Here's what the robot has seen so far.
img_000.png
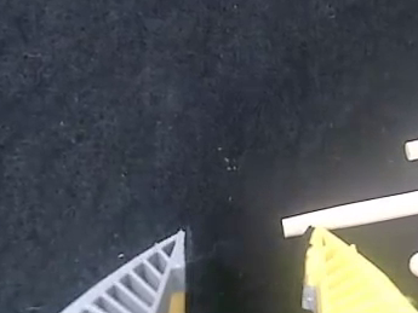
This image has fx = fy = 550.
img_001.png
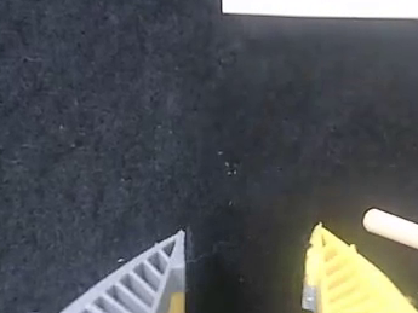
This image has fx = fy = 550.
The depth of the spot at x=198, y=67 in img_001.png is 0.136 m.
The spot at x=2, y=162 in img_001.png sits 0.135 m from the camera.
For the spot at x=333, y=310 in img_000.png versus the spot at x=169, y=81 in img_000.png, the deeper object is the spot at x=169, y=81 in img_000.png.
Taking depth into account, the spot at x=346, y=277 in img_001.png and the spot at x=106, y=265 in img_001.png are 0.057 m apart.
